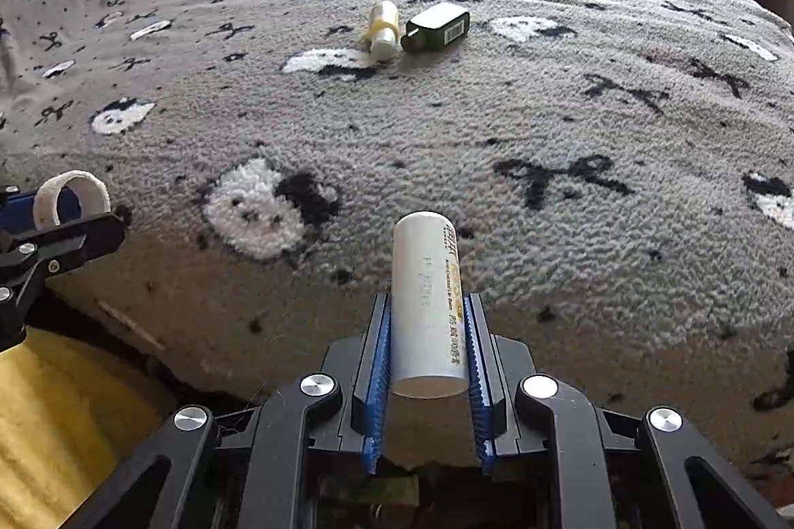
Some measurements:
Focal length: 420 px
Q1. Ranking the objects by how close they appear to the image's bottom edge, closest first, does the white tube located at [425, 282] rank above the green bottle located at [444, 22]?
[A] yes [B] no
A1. A

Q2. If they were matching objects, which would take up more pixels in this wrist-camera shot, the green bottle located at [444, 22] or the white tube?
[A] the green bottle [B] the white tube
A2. B

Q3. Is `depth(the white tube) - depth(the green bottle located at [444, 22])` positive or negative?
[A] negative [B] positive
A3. A

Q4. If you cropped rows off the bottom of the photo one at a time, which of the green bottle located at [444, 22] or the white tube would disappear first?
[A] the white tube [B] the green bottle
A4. A

